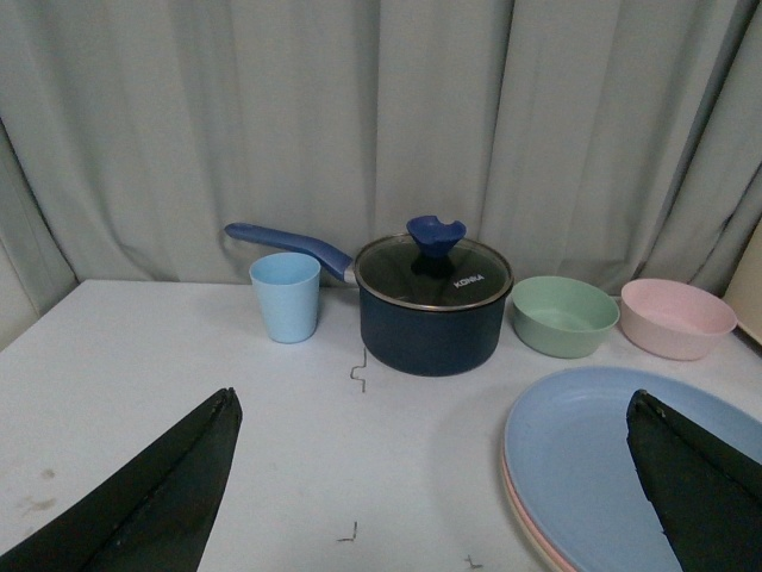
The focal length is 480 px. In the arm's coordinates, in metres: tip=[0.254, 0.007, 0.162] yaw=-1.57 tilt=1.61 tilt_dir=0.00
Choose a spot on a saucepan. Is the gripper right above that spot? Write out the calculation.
Saucepan: at (441, 324)
Spot straight below the gripper: below the picture
Error right in the picture ≈ 0.057 m
Error up in the picture ≈ 0.310 m
Picture right, in the arm's axes = (cos(yaw), sin(yaw)) = (cos(-1.57), sin(-1.57)) = (0.001, -1.000)
Picture up, in the arm's axes = (-sin(yaw), cos(yaw)) = (1.000, 0.001)
Move = error right · picture right + error up · picture up = 0.057 · (0.001, -1.000) + 0.310 · (1.000, 0.001) = (0.310, -0.057) m
Target = tip + move = (0.254, 0.007) + (0.310, -0.057) = (0.564, -0.050) m
Distance to move = √(0.310² + (-0.057)²) = 0.315 m
Lined up (within 0.02 m)? 0.315 ≥ 0.02, so no
